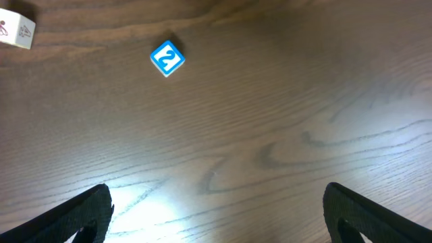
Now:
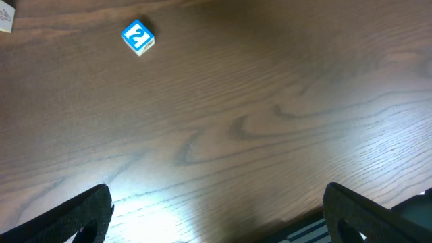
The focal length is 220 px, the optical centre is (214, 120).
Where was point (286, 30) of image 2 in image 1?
[321, 53]
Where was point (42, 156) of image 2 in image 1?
[58, 182]
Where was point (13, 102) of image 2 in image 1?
[29, 124]
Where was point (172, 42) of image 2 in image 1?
[201, 63]
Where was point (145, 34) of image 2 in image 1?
[176, 56]
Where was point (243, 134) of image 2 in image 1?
[270, 162]
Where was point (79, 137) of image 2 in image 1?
[99, 162]
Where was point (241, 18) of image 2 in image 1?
[275, 39]
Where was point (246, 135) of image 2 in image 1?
[273, 163]
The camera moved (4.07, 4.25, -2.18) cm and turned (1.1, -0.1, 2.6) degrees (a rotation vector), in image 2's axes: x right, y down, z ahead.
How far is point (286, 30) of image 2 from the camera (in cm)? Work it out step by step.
In image 1: (321, 53)
Lens distortion: small
With the camera's turn undone = (321, 53) rotated by (-1.1, 0.1, -2.6) degrees = (318, 53)
Shift in x = 318 − 286 = 32 px
Pixels from centre = 318 − 214 = 104 px
Depth = (focal length × move right − pixels from centre × move ahead) ÷ shift = (220 × 4.07 − 104 × (-2.18)) ÷ 32 = (895.4 − (-226.72)) ÷ 32 = 1122.12 ÷ 32 = 35.1 cm
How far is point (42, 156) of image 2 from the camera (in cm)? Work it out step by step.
In image 1: (58, 182)
Lens distortion: small
With the camera's turn undone = (58, 182) rotated by (-1.1, 0.1, -2.6) degrees = (61, 194)
Shift in y = 194 − 156 = 38 px
Pixels from centre = 194 − 120 = 74 px
Depth = (focal length × move down − pixels from centre × move ahead) ÷ shift = (220 × 4.25 − 74 × (-2.18)) ÷ 38 = (935 − (-161.32)) ÷ 38 = 1096.32 ÷ 38 = 28.9 cm
